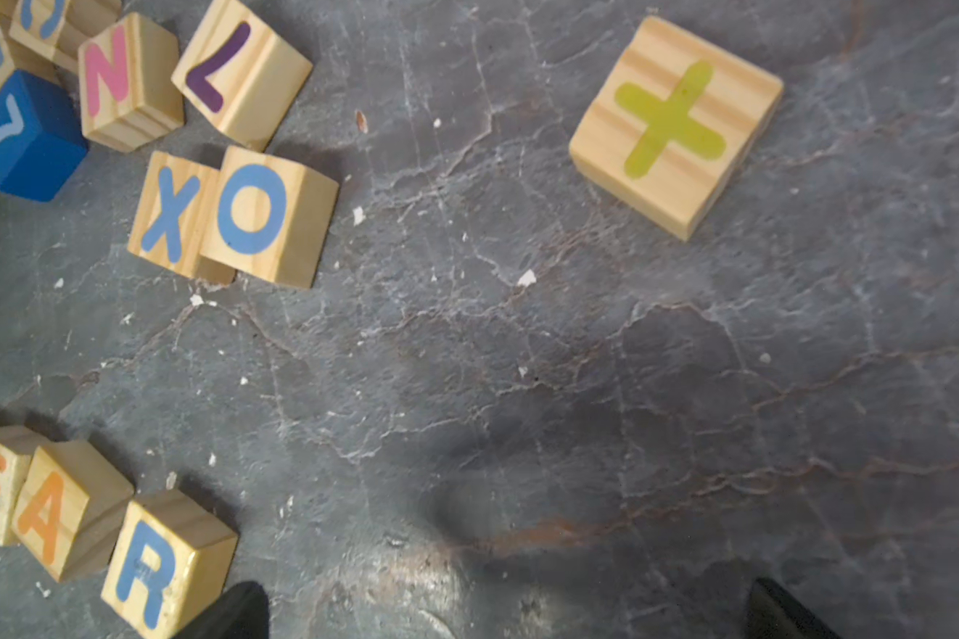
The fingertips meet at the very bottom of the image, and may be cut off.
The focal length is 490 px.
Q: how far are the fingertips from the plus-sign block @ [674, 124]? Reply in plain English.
Straight-line range from the fingertips to the plus-sign block @ [674, 124]: 9.6 centimeters.
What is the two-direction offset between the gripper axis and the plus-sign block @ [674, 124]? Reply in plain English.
To center the plus-sign block @ [674, 124] on the tool axis, the gripper moves 3.2 centimeters right and 8.1 centimeters up.
